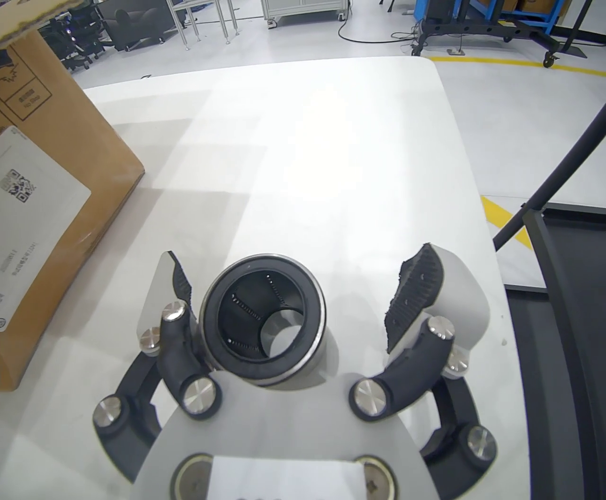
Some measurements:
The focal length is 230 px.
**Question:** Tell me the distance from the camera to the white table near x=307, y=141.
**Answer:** 0.243 m.

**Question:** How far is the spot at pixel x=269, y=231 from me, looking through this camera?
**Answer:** 0.190 m.

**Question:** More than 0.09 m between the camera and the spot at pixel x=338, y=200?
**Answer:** Yes.

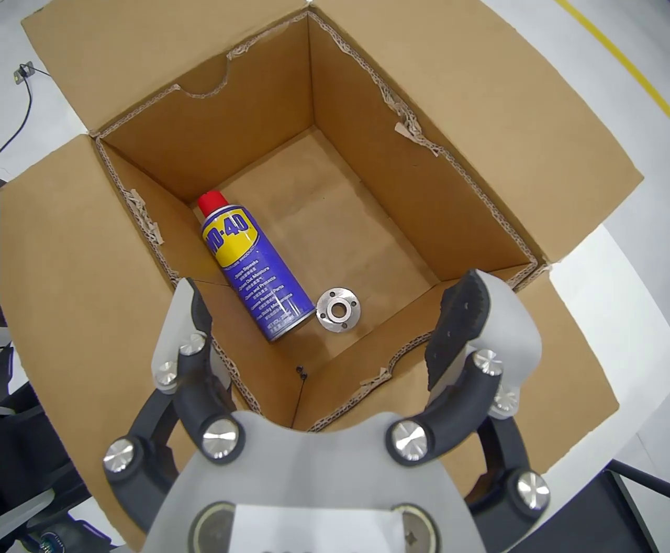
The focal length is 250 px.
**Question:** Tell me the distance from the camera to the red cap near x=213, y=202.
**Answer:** 0.291 m.

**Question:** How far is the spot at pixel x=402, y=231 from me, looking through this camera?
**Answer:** 0.330 m.

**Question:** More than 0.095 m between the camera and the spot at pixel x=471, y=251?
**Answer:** Yes.

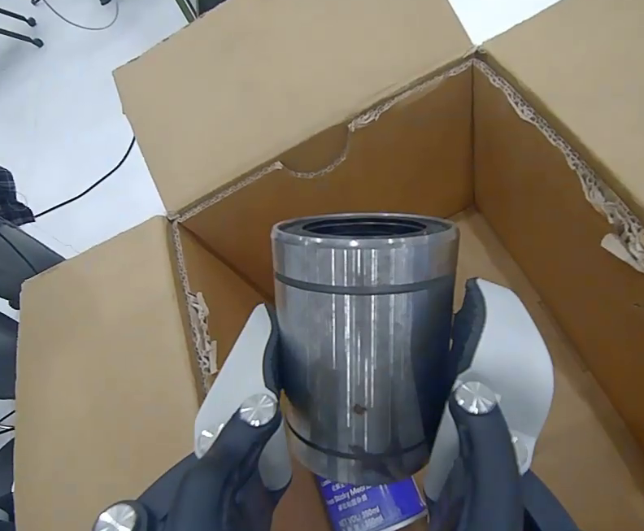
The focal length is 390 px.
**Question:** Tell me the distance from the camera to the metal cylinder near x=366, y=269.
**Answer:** 0.092 m.

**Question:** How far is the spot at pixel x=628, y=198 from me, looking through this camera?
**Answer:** 0.170 m.

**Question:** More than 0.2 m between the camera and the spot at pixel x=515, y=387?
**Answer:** No.

